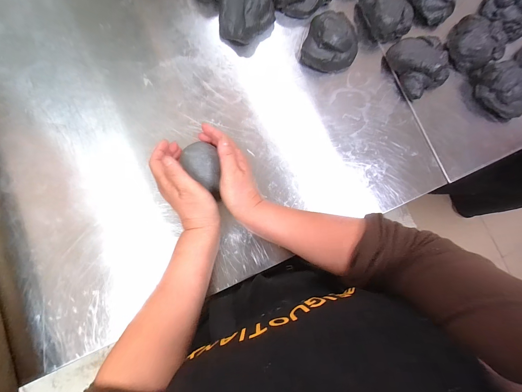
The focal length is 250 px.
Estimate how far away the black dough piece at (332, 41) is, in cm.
42.4
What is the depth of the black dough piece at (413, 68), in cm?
43.7
